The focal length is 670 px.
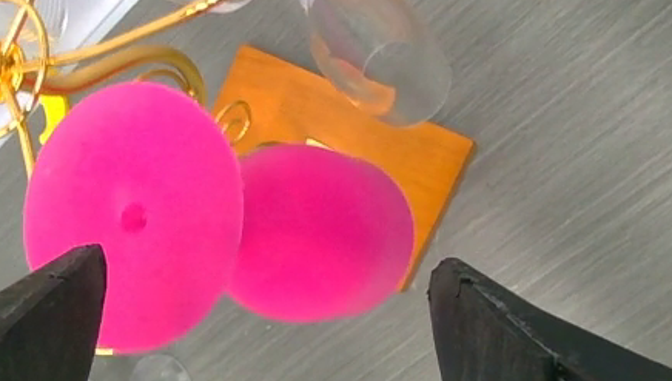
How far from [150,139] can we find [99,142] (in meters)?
0.016

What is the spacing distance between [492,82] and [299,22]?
16.9cm

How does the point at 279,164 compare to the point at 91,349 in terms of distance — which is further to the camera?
the point at 279,164

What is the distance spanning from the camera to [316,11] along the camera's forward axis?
28.5 cm

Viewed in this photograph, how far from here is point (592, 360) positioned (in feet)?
0.293

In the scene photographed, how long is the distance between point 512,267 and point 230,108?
25.4 centimetres

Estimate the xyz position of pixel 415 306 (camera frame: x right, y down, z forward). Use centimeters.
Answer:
(5.7, 8.5, 49.5)

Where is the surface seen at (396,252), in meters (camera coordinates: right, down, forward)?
(0.026, 0.027, 0.298)

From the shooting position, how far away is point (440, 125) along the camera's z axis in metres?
0.481

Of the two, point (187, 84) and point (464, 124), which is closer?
point (187, 84)

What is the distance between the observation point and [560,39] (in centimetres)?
47.8

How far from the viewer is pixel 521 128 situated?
48.1 cm

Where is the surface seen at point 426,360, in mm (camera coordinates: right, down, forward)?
(64, 122, 488)

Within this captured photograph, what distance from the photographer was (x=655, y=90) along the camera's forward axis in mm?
452

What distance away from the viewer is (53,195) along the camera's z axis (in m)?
0.185

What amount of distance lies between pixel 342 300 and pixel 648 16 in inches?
12.40

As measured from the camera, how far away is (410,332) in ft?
1.623

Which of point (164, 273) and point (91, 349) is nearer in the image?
point (91, 349)

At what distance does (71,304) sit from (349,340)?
40.4 centimetres

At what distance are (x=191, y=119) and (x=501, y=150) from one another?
34.3 centimetres

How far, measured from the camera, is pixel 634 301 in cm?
44.3

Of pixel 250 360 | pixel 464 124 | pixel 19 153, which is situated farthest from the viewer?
pixel 19 153

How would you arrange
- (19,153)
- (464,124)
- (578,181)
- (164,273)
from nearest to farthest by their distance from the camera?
(164,273) → (578,181) → (464,124) → (19,153)
